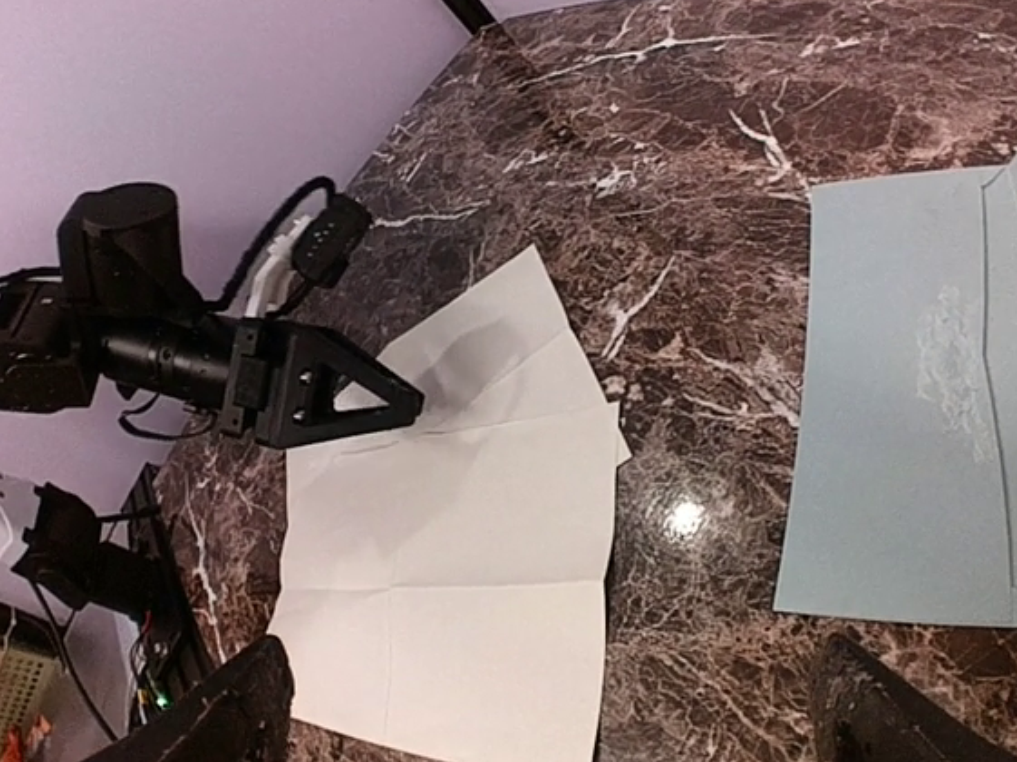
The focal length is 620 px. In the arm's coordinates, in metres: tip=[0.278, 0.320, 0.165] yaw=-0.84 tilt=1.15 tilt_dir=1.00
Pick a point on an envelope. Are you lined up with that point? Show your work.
Envelope: pixel (967, 298)
Spot straight below the gripper: (765, 706)
Gap right in the image ≈ 0.123 m
Gap up in the image ≈ 0.145 m
Image right, in the arm's axes = (cos(yaw), sin(yaw)) = (cos(-0.84), sin(-0.84)) = (0.667, -0.745)
Image up, in the arm's axes = (-sin(yaw), cos(yaw)) = (0.745, 0.667)
Move = gap right · image right + gap up · image up = 0.123 · (0.667, -0.745) + 0.145 · (0.745, 0.667) = (0.190, 0.005) m
Target = tip + move = (0.278, 0.320) + (0.190, 0.005) = (0.468, 0.325) m
Length of the move = √(0.190² + 0.005²) = 0.190 m
Lined up (within 0.02 m)? 0.190 ≥ 0.02, so no
